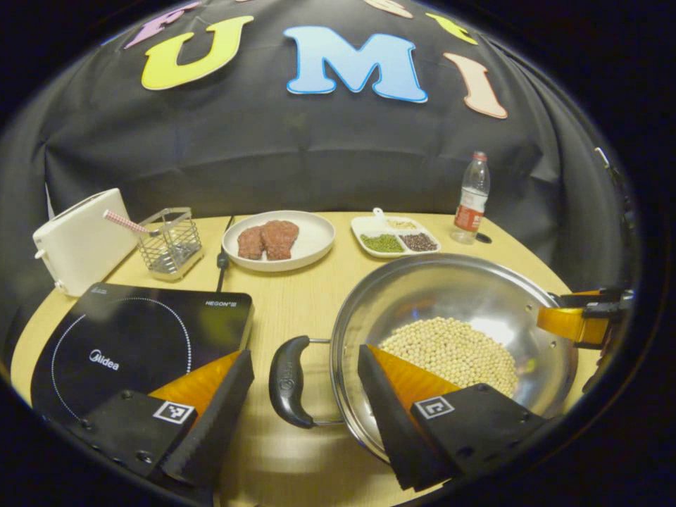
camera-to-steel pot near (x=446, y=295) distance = 10.4 inches
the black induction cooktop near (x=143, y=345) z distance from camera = 5.7 inches
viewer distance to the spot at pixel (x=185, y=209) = 13.2 inches
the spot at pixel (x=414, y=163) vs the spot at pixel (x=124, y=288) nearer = The spot at pixel (x=124, y=288)
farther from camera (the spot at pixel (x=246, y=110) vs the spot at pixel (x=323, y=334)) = The spot at pixel (x=246, y=110)
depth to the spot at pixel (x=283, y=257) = 14.7 inches
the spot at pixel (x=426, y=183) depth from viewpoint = 22.3 inches
